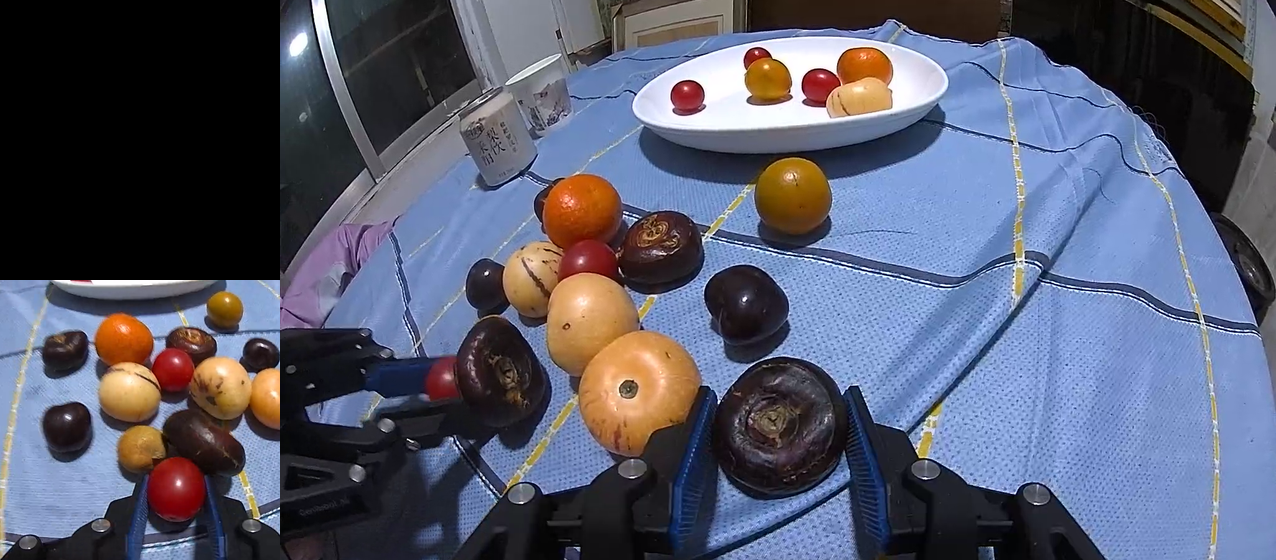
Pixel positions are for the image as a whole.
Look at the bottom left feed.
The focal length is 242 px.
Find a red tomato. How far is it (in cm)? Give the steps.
Position in the image: (177, 489)
Edges: (147, 489), (206, 489)
Span in pixels = 206 − 147 = 59 px
Actual span ≈ 2.7 cm
Depth = focal length × actual span ÷ span in pixels = 242 × 2.7 ÷ 59 = 11.1 cm
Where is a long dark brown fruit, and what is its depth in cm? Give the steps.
Position in the image: (204, 442)
Edges: (168, 418), (241, 470)
Span in pixels = √((241 − 168)² + (470 − 418)²) = 90 px
Actual span ≈ 4.5 cm
Depth = focal length × actual span ÷ span in pixels = 242 × 4.5 ÷ 90 = 12.1 cm
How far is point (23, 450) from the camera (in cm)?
14.2
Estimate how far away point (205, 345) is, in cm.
18.2
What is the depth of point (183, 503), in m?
0.102
